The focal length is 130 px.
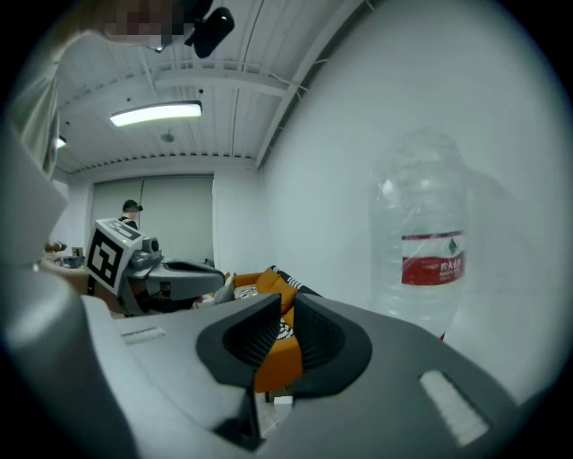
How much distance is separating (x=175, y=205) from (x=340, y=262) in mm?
3266

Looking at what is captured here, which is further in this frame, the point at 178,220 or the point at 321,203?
the point at 178,220

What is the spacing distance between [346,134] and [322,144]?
0.266m

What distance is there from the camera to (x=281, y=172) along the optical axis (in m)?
1.774

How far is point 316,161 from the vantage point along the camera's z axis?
3.456ft

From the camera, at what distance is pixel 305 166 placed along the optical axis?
1.213m

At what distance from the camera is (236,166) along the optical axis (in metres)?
2.717

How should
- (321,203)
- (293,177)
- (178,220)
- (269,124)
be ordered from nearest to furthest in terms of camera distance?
1. (321,203)
2. (293,177)
3. (269,124)
4. (178,220)

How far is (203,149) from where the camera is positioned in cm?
217.7

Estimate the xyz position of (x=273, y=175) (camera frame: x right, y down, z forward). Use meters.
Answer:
(-0.248, -0.831, 2.091)

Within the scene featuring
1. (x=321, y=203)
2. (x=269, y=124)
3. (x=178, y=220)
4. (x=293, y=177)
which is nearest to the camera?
(x=321, y=203)

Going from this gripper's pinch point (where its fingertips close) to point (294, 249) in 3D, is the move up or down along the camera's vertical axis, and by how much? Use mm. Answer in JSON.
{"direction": "down", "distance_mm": 197}

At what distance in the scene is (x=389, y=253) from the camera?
10.50 inches

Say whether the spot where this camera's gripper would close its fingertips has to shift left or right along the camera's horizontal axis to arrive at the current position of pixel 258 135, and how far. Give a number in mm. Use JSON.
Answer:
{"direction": "left", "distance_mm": 520}

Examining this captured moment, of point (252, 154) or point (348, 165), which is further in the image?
point (252, 154)

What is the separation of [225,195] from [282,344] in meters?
2.694

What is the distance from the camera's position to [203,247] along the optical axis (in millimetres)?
2599

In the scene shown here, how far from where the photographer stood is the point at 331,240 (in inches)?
36.38

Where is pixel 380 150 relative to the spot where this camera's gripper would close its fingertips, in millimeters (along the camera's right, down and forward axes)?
(446, -420, 417)

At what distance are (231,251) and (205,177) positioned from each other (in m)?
1.742

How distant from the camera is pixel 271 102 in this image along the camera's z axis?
4.482 feet

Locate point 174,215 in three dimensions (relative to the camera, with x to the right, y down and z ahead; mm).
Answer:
(-2453, -244, 2387)

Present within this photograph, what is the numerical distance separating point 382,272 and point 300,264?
1105mm

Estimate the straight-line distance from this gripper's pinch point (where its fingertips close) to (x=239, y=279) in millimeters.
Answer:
2195

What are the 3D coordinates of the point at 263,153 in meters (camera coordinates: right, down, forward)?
(-0.463, -1.341, 2.286)

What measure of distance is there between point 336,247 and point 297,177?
85.0 cm

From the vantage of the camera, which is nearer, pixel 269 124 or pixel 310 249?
pixel 310 249
